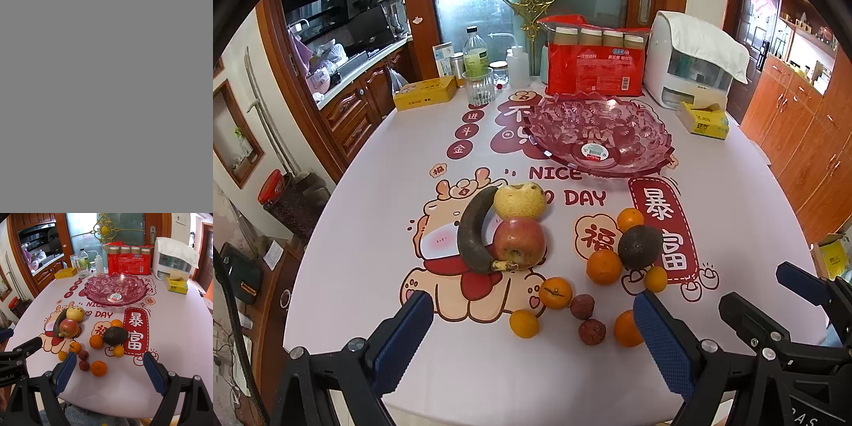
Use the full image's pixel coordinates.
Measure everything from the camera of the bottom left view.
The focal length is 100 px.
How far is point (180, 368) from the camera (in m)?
0.245
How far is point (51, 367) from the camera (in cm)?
28.1
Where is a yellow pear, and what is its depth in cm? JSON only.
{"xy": [75, 314], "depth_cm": 34.5}
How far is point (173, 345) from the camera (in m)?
0.297
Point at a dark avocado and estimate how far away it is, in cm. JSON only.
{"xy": [115, 335], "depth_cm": 28.7}
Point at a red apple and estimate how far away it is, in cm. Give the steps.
Position in the image: (68, 327)
Edge pixels: (69, 318), (69, 338)
Apparent size = 338 - 318 = 20 px
Real size: about 6.5 cm
Distance = focal length * real size / apparent size = 100 * 6.5 / 20 = 32.5 cm
